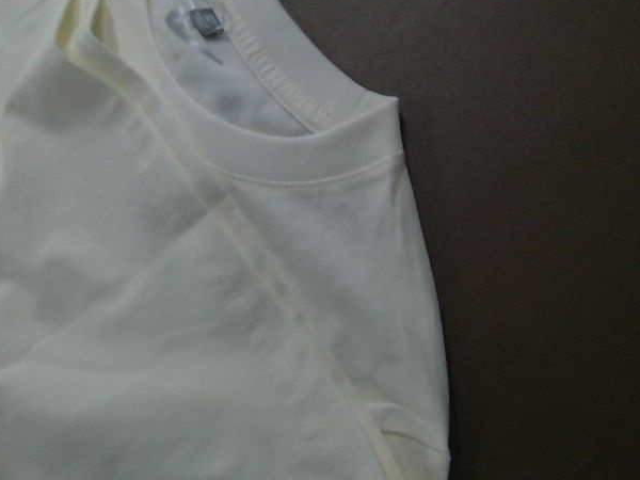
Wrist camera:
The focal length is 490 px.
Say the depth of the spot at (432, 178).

Depth: 0.197 metres.

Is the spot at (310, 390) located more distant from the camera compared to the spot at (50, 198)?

nope

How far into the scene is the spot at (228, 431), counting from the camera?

0.201 metres from the camera.

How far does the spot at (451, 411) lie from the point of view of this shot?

Its depth is about 0.187 metres.

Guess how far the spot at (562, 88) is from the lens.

0.189 metres or so.

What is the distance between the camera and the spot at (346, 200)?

Its depth is about 0.202 metres.

